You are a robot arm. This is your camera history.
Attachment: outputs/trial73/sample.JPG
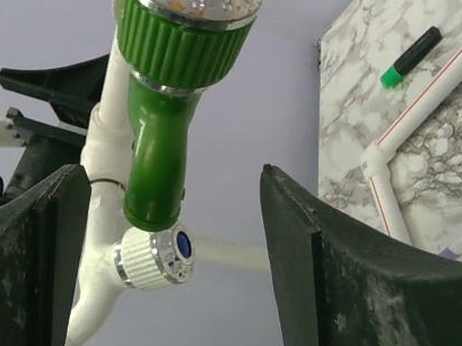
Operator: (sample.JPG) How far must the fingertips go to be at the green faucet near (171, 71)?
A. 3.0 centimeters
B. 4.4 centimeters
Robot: B
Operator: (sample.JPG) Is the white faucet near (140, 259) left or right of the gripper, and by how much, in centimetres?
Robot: 2.0 centimeters to the left.
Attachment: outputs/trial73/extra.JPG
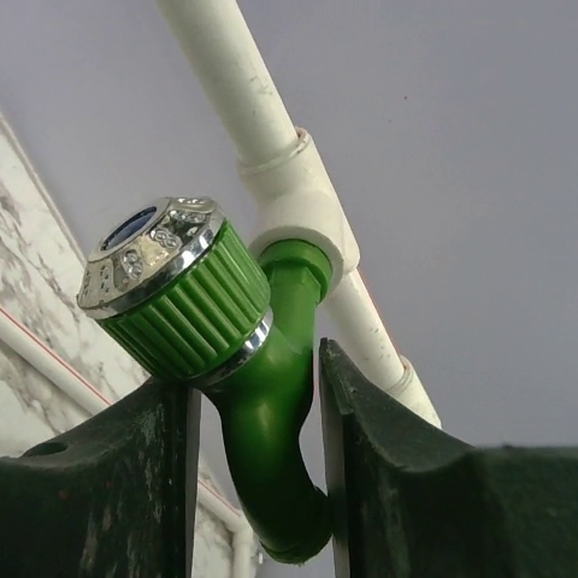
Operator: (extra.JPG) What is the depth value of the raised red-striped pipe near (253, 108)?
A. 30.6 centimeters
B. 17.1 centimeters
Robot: B
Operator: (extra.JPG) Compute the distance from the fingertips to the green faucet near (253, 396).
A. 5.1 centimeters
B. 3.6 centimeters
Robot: B
